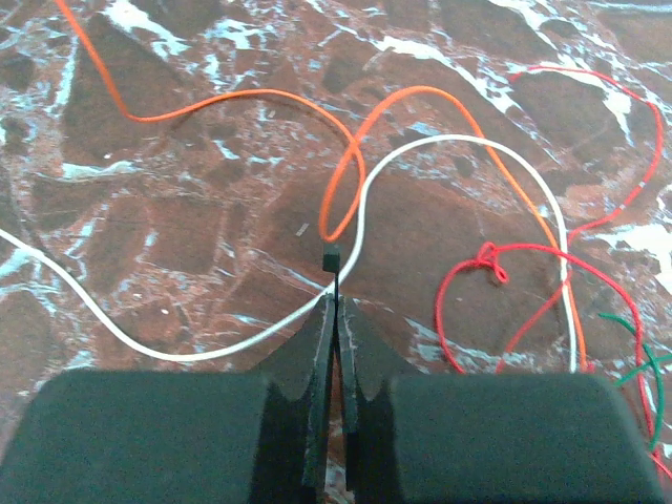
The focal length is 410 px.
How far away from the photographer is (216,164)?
7.38 inches

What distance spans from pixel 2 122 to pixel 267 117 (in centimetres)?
11.7

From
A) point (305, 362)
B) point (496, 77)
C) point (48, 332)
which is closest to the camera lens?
point (305, 362)

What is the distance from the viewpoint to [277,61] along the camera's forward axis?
0.718 feet

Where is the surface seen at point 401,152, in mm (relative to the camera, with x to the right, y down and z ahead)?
(32, -50, 205)

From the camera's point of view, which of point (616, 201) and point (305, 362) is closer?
point (305, 362)

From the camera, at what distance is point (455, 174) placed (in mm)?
205

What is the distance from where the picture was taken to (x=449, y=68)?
23.6 cm

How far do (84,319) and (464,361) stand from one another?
148 mm

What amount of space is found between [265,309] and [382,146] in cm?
10.1

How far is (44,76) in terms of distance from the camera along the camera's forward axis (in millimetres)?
194

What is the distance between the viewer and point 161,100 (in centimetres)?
19.8

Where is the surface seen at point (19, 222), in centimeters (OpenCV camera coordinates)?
(-12.8, -1.3, 16.4)

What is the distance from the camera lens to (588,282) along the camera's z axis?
0.624 feet

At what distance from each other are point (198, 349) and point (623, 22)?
1.113ft

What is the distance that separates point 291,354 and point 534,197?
16.7cm

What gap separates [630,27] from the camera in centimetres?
27.8

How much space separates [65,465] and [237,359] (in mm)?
125

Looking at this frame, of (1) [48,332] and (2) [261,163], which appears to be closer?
(1) [48,332]

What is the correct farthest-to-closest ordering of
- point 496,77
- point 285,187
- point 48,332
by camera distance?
1. point 496,77
2. point 285,187
3. point 48,332

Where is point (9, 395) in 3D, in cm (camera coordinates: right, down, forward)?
(-11.2, 4.8, 13.9)

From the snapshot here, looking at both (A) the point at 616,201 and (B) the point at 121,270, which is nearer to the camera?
(B) the point at 121,270

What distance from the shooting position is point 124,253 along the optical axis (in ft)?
0.540
